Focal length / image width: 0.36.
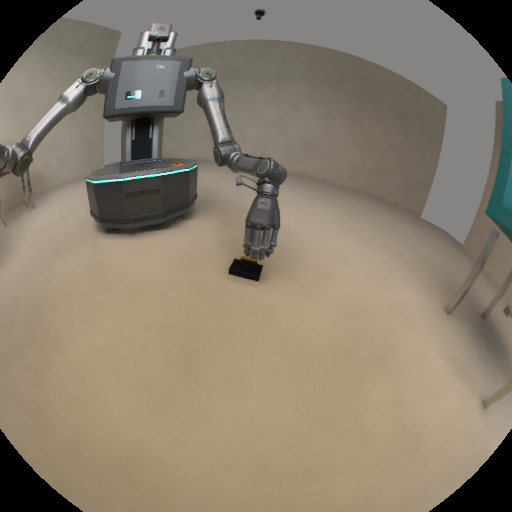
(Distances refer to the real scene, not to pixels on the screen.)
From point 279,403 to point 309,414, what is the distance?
2.46 inches

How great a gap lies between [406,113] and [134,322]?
438.7 cm

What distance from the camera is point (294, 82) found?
2.158 metres

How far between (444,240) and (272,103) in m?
3.548

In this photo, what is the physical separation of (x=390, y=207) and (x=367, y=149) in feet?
3.670

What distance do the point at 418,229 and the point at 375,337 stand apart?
2.205 metres

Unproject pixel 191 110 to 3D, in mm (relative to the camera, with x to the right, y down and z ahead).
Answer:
(-1266, -2856, 2712)

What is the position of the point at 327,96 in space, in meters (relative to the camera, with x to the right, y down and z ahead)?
(1.221, -2.723, 2.181)

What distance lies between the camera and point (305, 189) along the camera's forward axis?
74.27 inches

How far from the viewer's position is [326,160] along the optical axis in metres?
2.821

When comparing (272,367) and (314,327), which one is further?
(314,327)

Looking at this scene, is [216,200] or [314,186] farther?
[314,186]

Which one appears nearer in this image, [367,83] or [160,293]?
[160,293]

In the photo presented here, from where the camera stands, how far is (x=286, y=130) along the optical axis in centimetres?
269.0

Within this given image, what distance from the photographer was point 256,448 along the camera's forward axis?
0.609 feet

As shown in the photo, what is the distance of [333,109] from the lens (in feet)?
7.514

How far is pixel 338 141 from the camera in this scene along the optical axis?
8.480 ft

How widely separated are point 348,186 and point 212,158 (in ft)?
8.622

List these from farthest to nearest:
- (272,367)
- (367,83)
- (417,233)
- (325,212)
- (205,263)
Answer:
(367,83)
(417,233)
(325,212)
(205,263)
(272,367)

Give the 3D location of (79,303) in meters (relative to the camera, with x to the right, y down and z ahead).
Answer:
(-0.484, 0.130, 0.334)

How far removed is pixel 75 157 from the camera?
1.530 metres

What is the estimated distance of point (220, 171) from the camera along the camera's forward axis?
213.3 cm

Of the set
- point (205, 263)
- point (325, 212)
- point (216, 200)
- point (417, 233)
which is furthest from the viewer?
point (417, 233)
